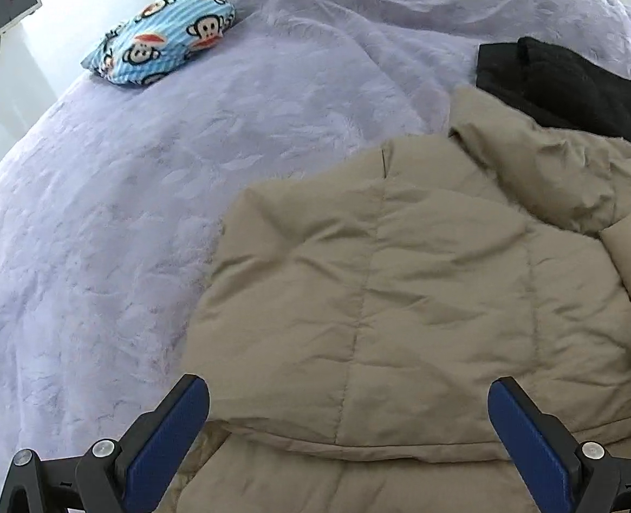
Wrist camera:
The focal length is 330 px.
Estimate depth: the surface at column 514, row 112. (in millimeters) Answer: About 233 mm.
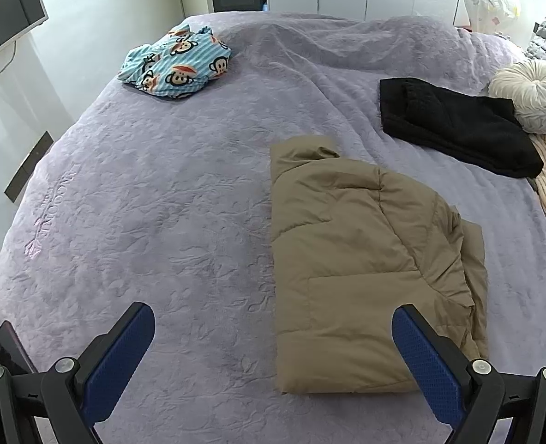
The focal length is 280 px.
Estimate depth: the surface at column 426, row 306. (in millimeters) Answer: About 294 mm.
